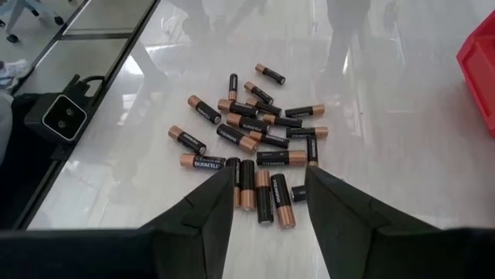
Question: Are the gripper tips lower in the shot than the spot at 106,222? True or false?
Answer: False.

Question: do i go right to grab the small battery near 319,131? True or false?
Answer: True

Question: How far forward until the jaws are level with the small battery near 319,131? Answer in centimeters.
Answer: Approx. 15.0cm.

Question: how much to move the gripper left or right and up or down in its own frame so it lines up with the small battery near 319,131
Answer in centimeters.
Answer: Right by 6.5cm, down by 2.9cm.

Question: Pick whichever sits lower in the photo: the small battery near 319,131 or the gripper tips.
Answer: The gripper tips.

